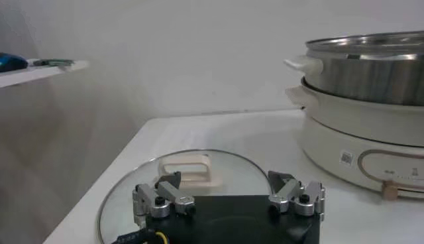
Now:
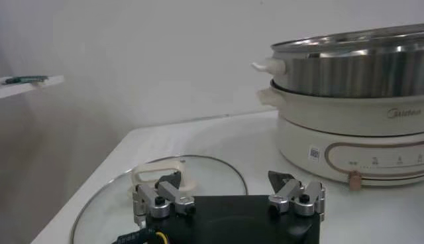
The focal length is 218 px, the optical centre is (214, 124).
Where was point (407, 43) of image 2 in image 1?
out of view
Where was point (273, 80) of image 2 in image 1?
[304, 78]
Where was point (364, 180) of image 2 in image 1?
[401, 191]
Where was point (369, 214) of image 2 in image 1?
[405, 227]
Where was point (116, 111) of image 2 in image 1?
[135, 99]
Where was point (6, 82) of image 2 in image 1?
[34, 64]
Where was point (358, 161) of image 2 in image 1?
[395, 170]
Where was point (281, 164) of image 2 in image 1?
[306, 166]
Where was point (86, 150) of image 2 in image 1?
[103, 136]
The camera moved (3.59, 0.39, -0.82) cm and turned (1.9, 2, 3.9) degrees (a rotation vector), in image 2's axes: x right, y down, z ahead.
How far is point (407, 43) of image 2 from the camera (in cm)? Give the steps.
Same point in image 1: out of view, so can't triangulate
Depth by eye ≈ 24.7 cm
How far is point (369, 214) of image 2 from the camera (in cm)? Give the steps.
Same point in image 1: (405, 227)
Lens distortion: small
Without the rotation = (405, 227) rotated by (-1.9, -2, -3.9) degrees = (401, 220)
Disparity in x = 401 - 369 = 32 px
Pixels from centre = 401 - 214 = 187 px
Depth = (focal length × move right - pixels from centre × move ahead) / disparity = (218 × 3.59 - 187 × (-0.82)) / 32 = (782.62 - (-153.34)) / 32 = 935.96 / 32 = 29.2 cm
